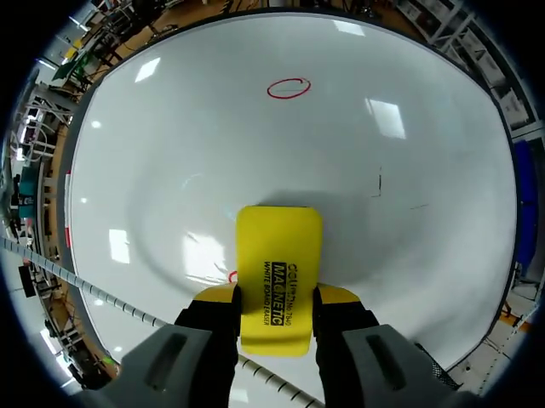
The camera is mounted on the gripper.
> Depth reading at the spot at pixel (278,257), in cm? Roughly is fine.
~9 cm
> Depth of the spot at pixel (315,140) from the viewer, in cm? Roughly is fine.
~13 cm
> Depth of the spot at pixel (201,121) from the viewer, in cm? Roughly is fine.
~13 cm
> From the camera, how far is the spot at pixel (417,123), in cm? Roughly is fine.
~12 cm
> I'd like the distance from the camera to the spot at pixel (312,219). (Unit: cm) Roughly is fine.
~9 cm
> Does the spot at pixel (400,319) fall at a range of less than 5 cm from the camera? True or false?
False
